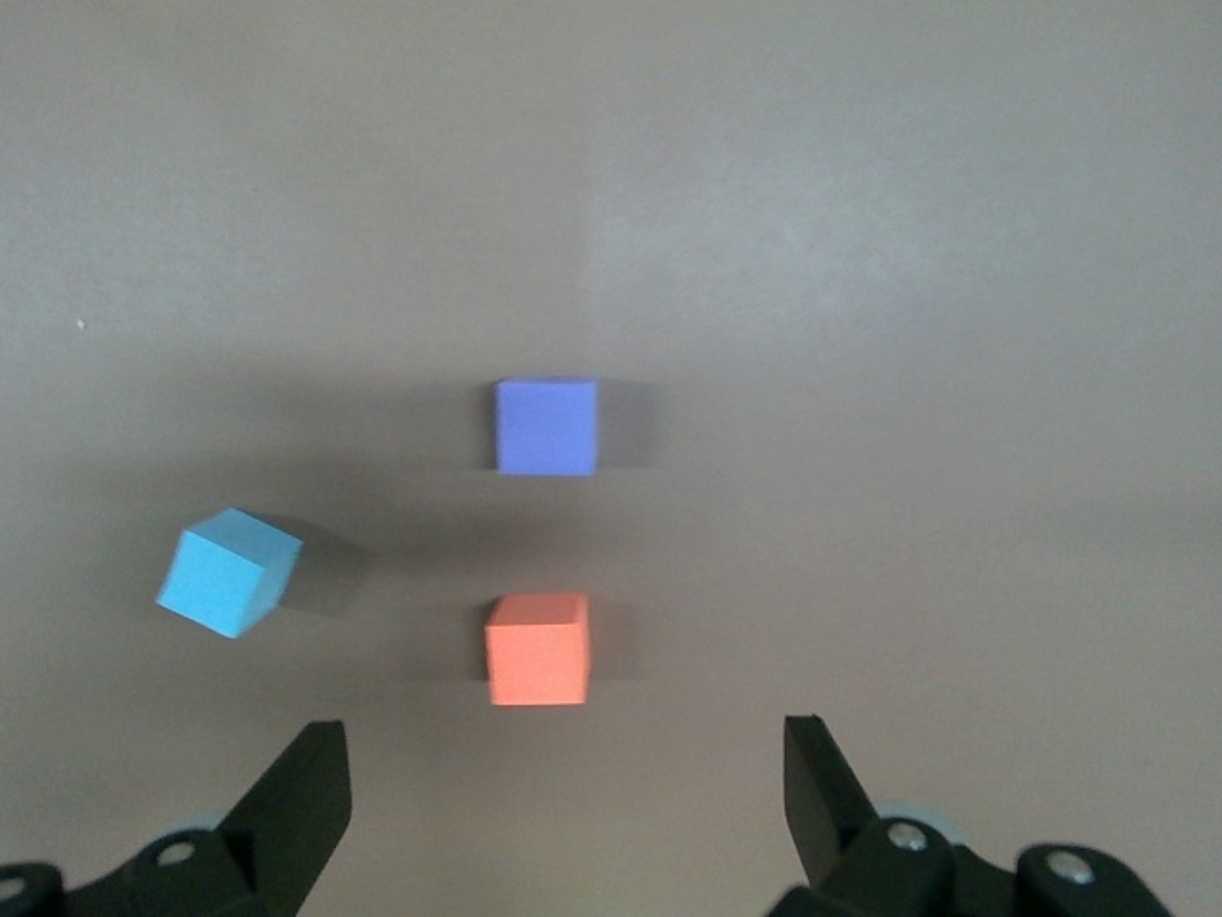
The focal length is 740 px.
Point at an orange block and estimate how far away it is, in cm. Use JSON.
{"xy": [537, 635], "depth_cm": 51.1}
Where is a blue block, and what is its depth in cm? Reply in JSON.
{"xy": [231, 568], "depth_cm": 50.1}
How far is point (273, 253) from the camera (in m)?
0.517
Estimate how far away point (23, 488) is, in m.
0.559
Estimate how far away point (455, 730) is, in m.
0.592
